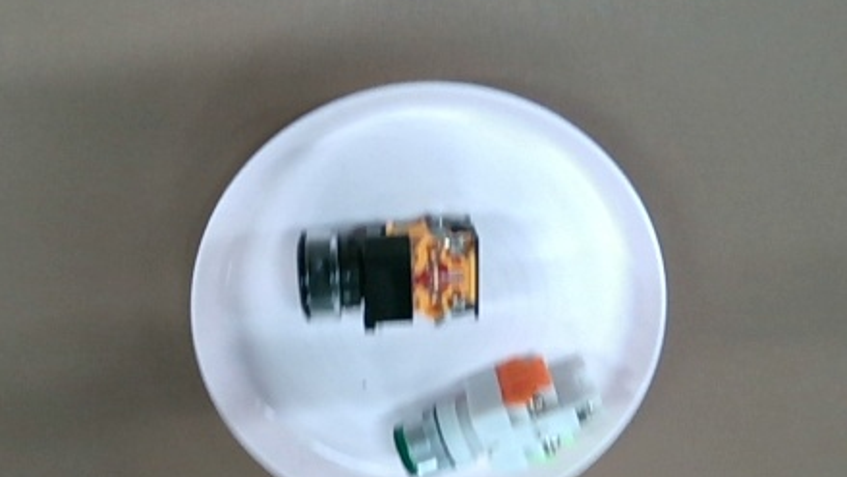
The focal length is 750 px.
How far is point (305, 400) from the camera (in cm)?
32.4
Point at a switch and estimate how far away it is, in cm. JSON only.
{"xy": [388, 271], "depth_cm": 27.1}
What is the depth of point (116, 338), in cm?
32.1
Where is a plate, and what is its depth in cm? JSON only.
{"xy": [300, 174], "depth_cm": 28.2}
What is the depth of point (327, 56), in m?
0.270
